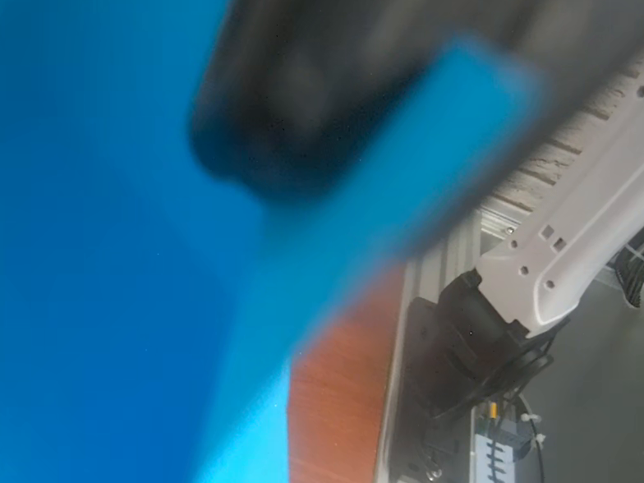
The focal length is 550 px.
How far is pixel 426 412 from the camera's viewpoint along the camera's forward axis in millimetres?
511

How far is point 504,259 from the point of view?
441mm

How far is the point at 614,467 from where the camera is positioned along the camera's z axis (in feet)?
1.85

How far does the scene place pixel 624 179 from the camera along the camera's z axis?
0.37 meters

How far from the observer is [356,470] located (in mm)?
454

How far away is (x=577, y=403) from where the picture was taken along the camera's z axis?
60.0 cm
